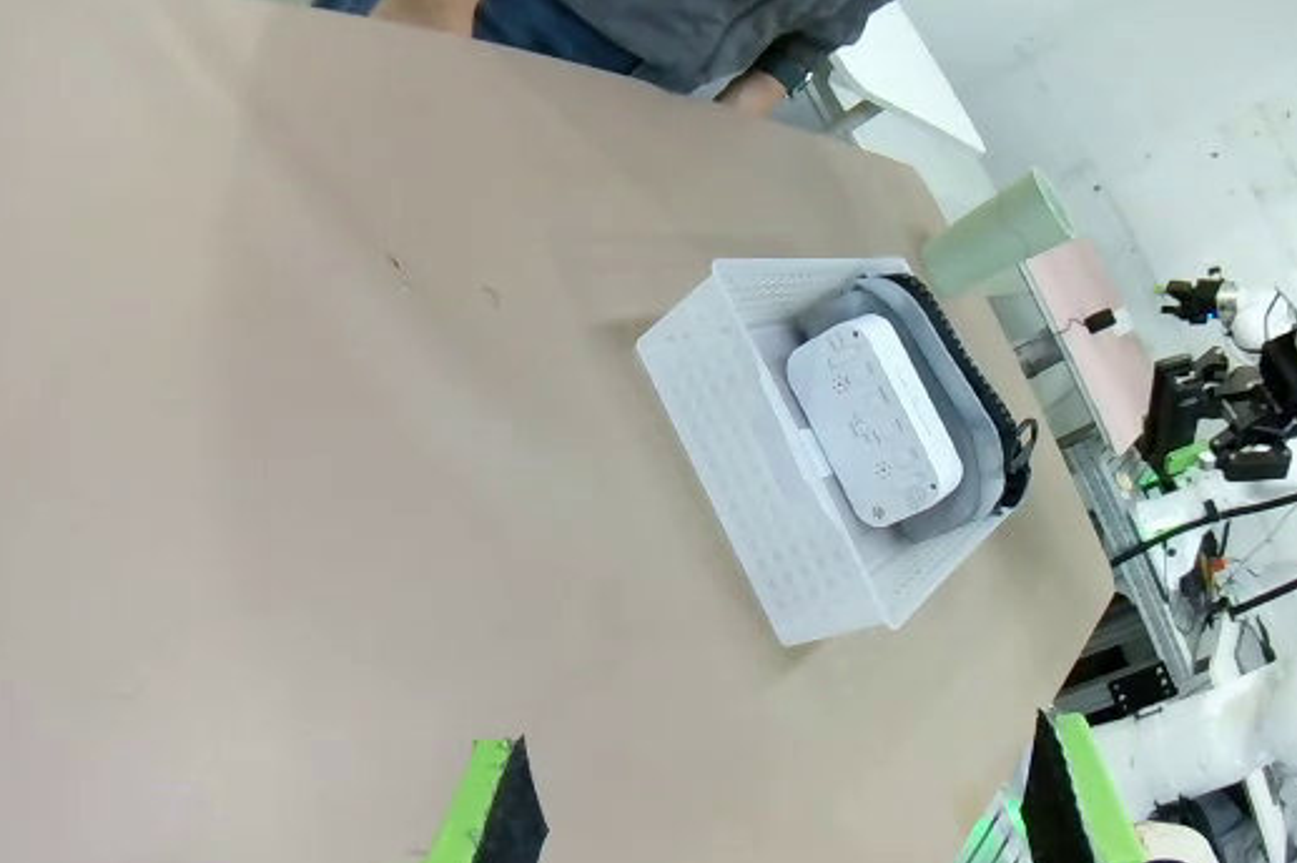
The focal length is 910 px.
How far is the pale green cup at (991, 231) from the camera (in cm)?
99.0
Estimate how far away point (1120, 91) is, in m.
2.486
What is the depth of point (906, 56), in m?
1.579
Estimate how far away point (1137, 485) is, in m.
2.235
